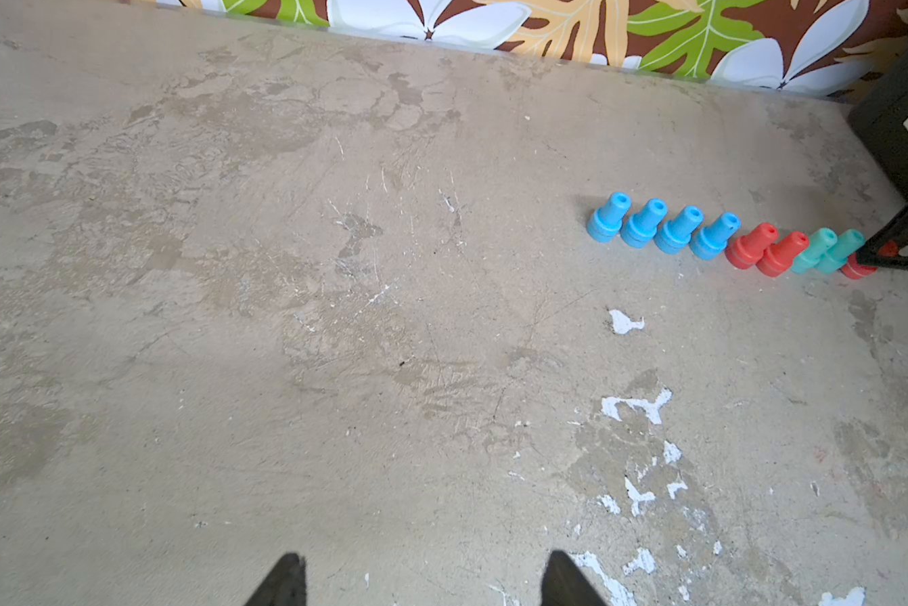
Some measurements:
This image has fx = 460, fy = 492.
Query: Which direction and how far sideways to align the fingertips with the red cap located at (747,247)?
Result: right 28.5 centimetres
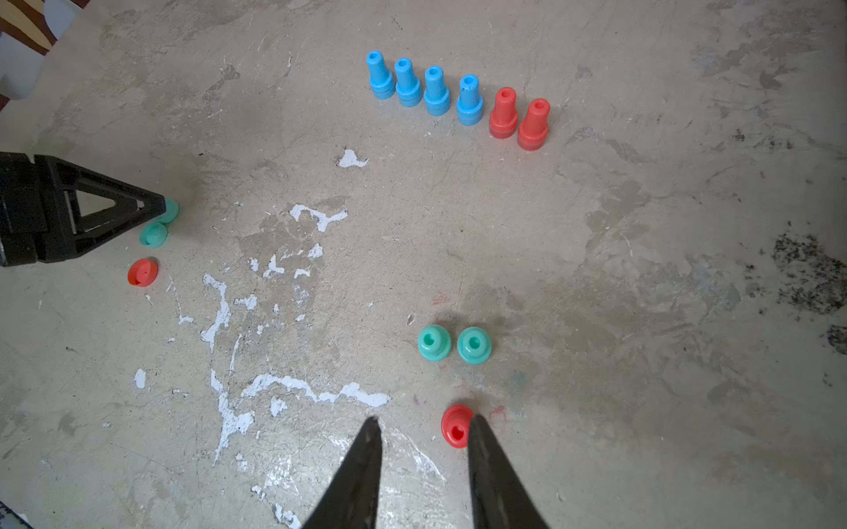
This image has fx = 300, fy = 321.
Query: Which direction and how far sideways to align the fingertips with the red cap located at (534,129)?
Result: right 9.6 centimetres
